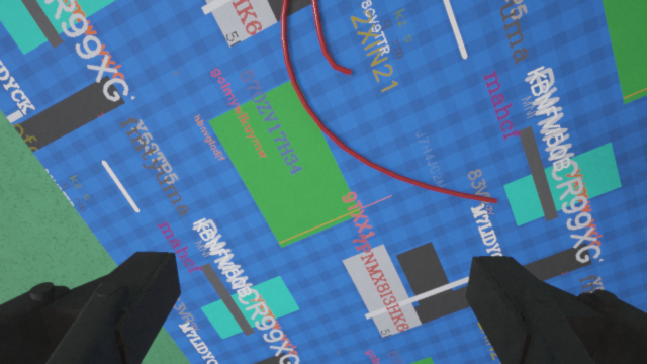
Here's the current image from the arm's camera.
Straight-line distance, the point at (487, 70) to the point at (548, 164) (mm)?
Approx. 116 mm.
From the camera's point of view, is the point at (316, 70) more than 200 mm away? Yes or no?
Yes.
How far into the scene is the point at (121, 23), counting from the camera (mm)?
Approx. 336 mm.
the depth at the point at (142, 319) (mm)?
Approx. 87 mm.
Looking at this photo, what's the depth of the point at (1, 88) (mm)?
Approx. 359 mm.
